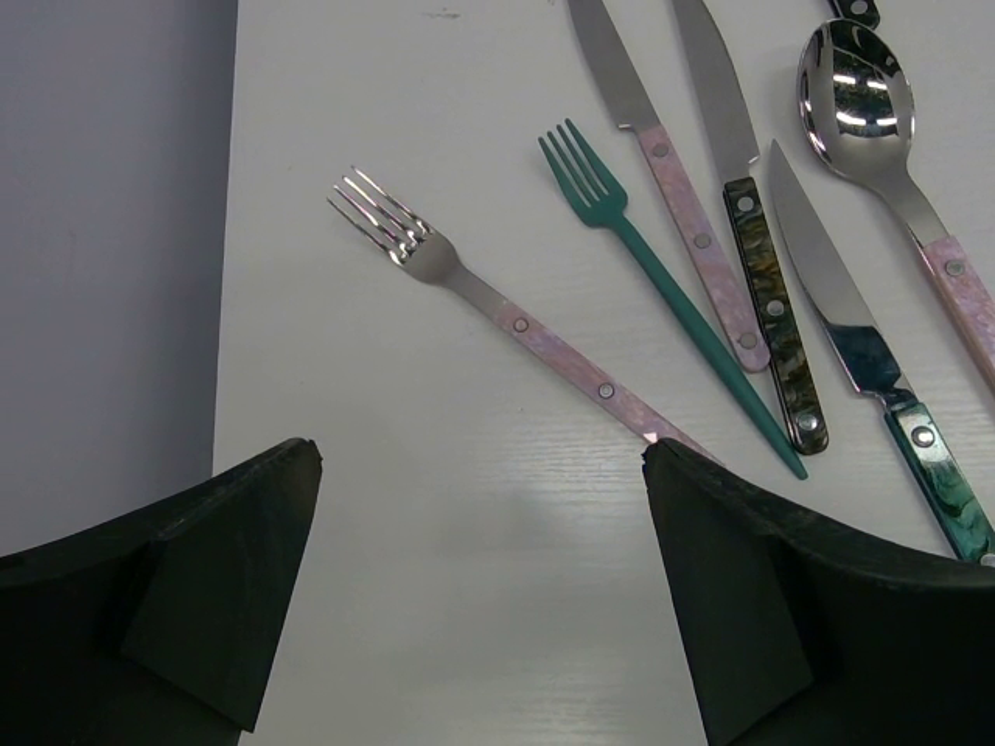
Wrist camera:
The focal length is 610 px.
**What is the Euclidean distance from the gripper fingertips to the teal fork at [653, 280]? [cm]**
13.7 cm

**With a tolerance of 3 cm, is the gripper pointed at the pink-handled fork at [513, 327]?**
No

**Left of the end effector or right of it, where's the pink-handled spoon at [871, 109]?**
Right

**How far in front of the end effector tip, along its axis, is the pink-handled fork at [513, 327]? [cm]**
10.3 cm

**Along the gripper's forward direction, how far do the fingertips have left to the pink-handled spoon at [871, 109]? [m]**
0.144 m

